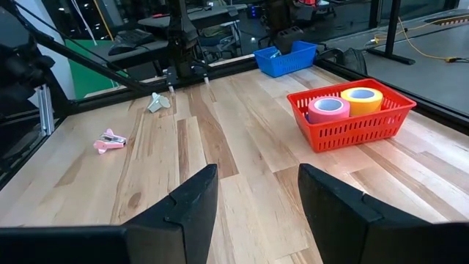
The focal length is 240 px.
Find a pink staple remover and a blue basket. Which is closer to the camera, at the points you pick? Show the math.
Pink staple remover: at (110, 141), depth ~ 47.1 cm
Blue basket: at (281, 65), depth ~ 65.2 cm
Compare the depths: 47.1 < 65.2
Closer to the camera: pink staple remover
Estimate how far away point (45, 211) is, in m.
0.350
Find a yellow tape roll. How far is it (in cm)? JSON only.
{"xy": [363, 97], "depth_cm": 37.4}
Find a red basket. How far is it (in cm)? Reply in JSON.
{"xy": [331, 135], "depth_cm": 33.8}
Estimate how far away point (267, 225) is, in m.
0.265
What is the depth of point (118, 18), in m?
3.091
